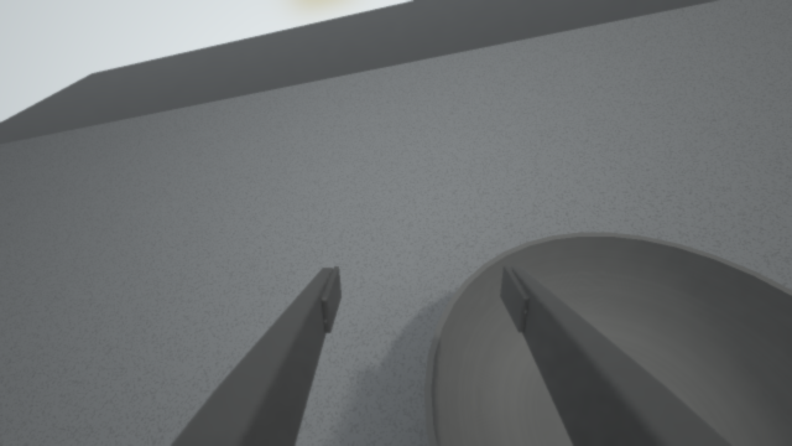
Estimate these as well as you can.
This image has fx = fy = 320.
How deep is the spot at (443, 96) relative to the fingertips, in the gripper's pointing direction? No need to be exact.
36 cm

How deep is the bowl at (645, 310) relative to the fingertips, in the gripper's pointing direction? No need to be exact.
4 cm

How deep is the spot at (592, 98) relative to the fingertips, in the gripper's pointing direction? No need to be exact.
28 cm

